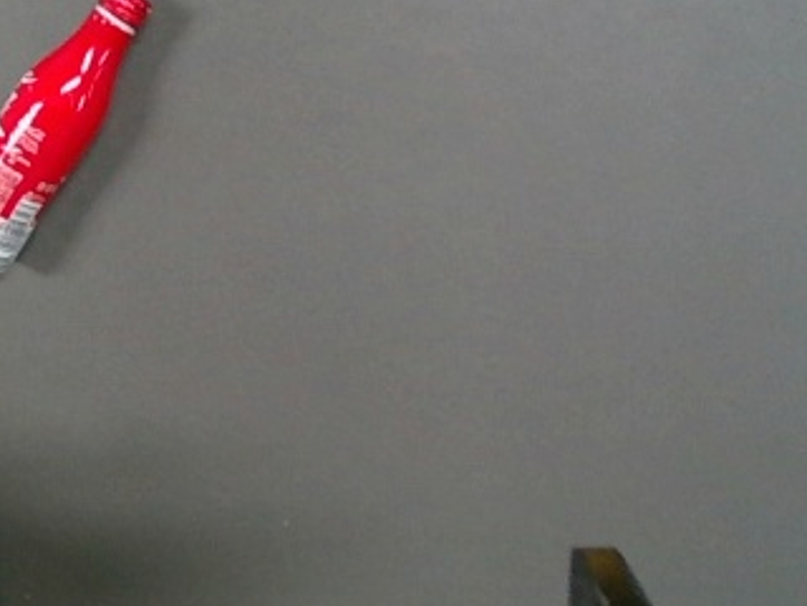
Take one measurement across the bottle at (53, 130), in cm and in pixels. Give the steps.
Physical size ~ 5.2 cm
Endpoints: (6, 101), (85, 150)
Size in the image = sqrt((85 - 6)**2 + (150 - 101)**2) = 93 px
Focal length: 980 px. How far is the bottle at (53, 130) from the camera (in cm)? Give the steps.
Depth = focal length * physical size / size in the image = 980 * 5.2 / 93 = 54.8 cm
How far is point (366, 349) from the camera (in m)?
0.612
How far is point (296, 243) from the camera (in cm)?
60.4
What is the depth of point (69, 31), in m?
0.589
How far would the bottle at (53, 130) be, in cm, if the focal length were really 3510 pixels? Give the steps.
Depth = focal length * physical size / size in the image = 3510 * 5.2 / 93 = 196.3 cm
